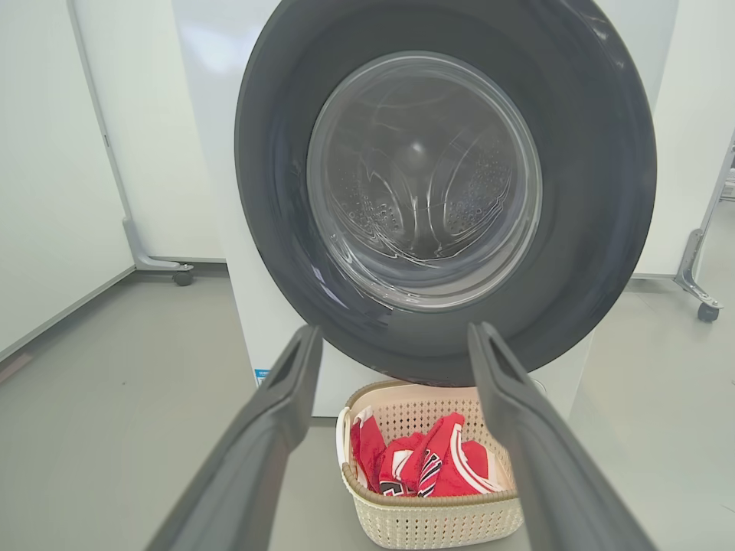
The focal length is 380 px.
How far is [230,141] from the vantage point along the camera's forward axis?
55.4 centimetres

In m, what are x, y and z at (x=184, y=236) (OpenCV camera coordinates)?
(-0.576, -0.124, 1.227)

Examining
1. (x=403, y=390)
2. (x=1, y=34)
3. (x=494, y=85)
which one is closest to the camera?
(x=494, y=85)

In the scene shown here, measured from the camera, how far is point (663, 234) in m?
1.093

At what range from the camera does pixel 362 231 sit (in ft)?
1.969

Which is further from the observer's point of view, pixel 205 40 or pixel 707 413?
pixel 707 413

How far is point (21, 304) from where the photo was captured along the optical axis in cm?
90.4

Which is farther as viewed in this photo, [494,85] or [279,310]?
[279,310]

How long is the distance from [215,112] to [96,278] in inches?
33.30

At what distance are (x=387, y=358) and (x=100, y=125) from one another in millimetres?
1104

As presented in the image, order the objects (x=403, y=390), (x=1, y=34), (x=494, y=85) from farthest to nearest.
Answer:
(x=1, y=34)
(x=403, y=390)
(x=494, y=85)

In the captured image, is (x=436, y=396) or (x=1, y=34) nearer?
(x=436, y=396)

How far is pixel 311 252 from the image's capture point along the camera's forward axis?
58.9 centimetres

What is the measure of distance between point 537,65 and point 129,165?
45.79 inches

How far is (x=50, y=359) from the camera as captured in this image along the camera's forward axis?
33.40 inches

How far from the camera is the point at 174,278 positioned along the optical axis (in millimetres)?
1210

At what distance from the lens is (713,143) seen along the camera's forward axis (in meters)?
0.990

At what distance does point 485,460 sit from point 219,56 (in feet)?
2.260

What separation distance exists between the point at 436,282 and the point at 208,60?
0.440m

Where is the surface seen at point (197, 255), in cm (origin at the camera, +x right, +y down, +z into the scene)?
(-54.6, -6.5, 125.0)

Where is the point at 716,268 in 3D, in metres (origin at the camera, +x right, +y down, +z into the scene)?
(1.311, -0.030, 1.302)

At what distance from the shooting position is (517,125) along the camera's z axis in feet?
1.597

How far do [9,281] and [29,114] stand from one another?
15.34 inches
